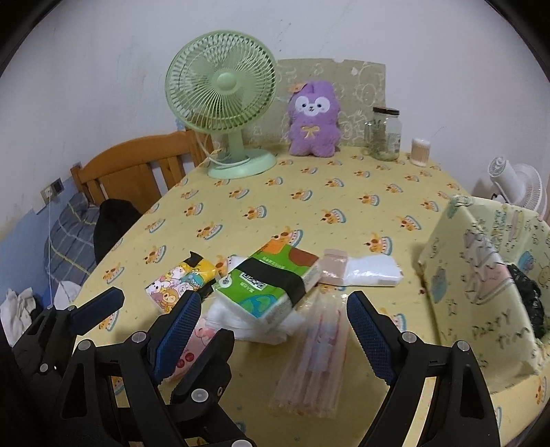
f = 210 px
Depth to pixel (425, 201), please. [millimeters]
About 311 mm from the camera.
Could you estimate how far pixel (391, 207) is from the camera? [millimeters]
Somewhere near 305 mm.
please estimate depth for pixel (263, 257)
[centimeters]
Roughly 17.5 cm.
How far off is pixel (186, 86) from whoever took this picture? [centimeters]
Its depth is about 28.7 cm.
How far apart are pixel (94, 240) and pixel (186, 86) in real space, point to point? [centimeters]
About 68.8 cm apart.
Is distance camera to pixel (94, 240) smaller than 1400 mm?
yes
